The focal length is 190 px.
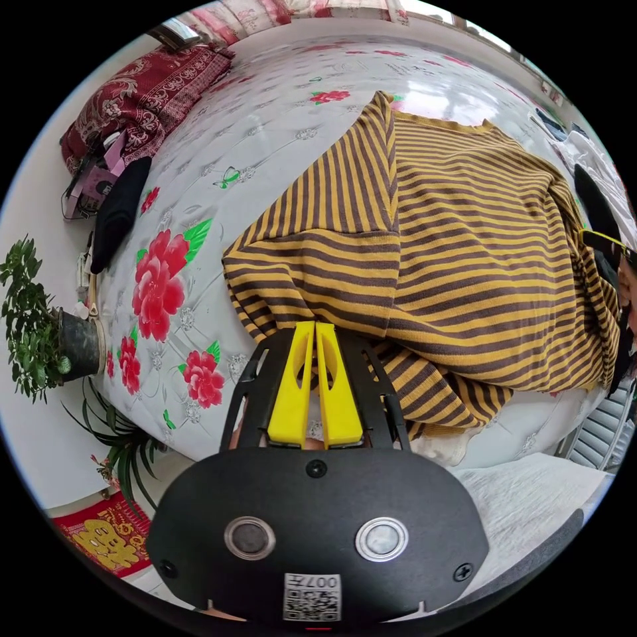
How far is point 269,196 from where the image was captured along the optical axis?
189 millimetres

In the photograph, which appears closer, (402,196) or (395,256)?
(395,256)

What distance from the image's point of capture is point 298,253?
15.6 cm

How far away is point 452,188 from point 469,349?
166 millimetres

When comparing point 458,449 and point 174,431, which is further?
point 174,431

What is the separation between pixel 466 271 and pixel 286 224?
16.3 cm

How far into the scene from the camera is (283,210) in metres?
0.161

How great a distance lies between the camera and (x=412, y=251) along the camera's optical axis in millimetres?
148

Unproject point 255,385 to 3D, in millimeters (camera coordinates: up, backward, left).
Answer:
(-27, -76, 28)

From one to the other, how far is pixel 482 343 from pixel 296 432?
13.6 centimetres

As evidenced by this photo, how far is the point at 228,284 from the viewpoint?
0.564ft

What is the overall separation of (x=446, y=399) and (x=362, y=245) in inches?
5.10

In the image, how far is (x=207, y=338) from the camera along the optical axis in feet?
0.653

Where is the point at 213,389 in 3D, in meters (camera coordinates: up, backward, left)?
(-0.080, -0.195, 0.127)

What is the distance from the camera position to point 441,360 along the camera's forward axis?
107mm

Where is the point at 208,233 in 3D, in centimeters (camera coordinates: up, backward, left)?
(12.0, -20.4, 14.7)

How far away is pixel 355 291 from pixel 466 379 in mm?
122

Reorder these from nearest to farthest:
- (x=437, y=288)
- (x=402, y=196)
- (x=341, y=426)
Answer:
(x=341, y=426), (x=437, y=288), (x=402, y=196)

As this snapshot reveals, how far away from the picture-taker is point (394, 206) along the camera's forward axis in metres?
0.133

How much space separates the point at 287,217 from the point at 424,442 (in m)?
0.244

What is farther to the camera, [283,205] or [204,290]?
[204,290]

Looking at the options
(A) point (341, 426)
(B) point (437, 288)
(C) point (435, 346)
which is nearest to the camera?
(A) point (341, 426)

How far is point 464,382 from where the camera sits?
0.125m
